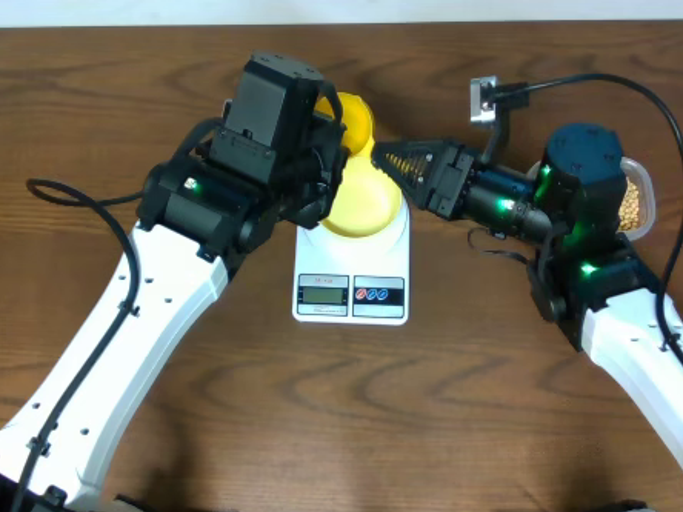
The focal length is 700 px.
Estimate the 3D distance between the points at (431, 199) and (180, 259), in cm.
28.3
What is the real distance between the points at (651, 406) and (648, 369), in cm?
2.8
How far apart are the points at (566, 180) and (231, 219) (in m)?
0.266
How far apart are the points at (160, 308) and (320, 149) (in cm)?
24.0
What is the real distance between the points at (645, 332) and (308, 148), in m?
0.304
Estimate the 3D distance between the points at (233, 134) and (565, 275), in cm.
29.1
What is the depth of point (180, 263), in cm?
45.3
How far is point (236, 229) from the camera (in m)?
0.467
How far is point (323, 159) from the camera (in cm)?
61.7
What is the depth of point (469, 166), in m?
0.611
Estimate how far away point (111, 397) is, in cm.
42.3
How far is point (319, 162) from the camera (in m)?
0.610
